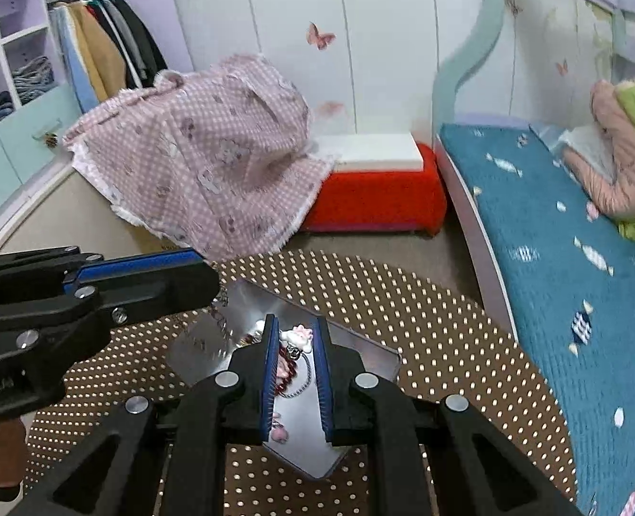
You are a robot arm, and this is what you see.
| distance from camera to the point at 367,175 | 112cm. |
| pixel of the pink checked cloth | 209,155 |
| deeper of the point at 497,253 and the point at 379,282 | The point at 497,253. |
